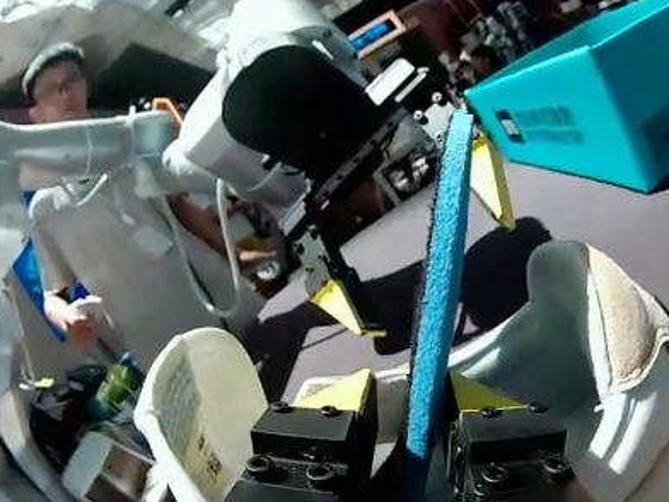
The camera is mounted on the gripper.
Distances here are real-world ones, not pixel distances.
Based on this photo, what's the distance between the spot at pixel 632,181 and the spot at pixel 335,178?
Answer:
Just about 10.5 inches.
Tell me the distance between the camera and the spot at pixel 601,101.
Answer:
Somewhere near 8.5 inches.
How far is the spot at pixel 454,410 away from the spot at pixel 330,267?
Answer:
It's about 4.9 inches.
